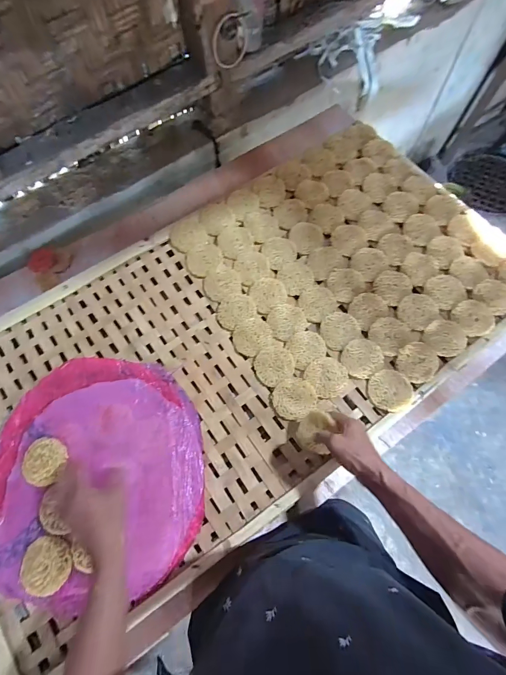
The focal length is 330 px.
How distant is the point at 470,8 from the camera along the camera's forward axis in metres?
1.001

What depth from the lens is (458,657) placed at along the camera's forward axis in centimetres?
21.1

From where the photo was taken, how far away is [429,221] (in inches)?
28.71

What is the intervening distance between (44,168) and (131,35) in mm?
324

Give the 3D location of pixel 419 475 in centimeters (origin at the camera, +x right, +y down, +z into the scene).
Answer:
(62.3, 51.9, 124.3)

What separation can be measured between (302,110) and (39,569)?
1151 millimetres

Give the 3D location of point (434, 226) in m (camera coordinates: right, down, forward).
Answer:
(0.399, -0.243, 0.727)

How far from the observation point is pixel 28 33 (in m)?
0.576

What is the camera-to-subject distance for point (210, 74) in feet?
2.454

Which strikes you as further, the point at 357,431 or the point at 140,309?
the point at 140,309

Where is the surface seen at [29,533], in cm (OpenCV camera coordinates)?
(-35.8, 31.3, 53.1)

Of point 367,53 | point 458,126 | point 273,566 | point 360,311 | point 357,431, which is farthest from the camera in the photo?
point 458,126

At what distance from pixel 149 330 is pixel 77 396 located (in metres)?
0.179

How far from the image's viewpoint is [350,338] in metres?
0.658

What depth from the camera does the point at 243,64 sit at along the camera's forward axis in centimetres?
76.6

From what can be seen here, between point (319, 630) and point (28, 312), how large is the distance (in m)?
0.723

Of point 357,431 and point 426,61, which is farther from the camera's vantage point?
point 426,61

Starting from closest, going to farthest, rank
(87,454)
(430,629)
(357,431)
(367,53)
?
1. (430,629)
2. (357,431)
3. (87,454)
4. (367,53)

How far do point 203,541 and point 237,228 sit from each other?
614 mm

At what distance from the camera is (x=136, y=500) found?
54.5cm

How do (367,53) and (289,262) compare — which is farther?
(367,53)

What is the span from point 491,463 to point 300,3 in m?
1.557

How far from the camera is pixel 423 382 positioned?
617 mm
